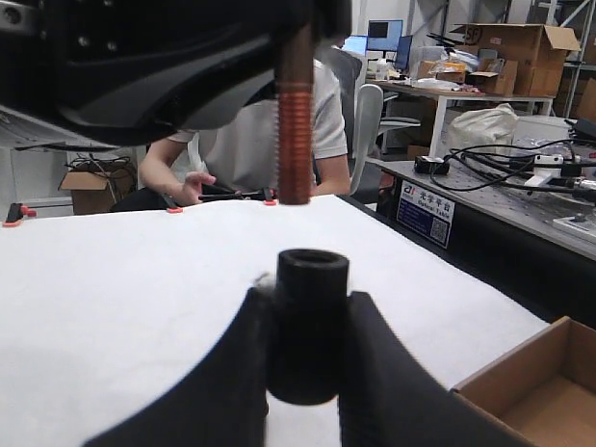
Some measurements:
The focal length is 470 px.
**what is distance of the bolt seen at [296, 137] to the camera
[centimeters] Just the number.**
10.7

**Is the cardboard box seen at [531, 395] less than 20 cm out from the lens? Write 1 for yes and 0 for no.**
0

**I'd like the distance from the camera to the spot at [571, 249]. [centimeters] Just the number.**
47.7

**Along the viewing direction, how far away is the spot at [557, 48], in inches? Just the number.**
105.1

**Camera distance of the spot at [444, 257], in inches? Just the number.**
22.6

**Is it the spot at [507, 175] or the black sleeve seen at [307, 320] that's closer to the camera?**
black sleeve seen at [307, 320]

